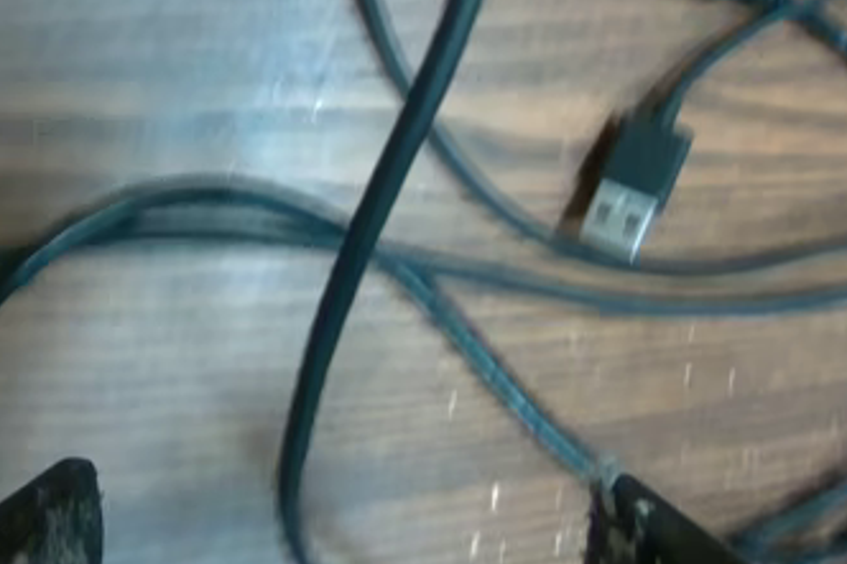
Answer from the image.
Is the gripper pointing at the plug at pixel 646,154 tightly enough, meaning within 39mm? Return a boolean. false
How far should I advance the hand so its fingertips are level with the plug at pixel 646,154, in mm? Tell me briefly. The gripper's remaining advance to be level with the plug at pixel 646,154 is 89mm.
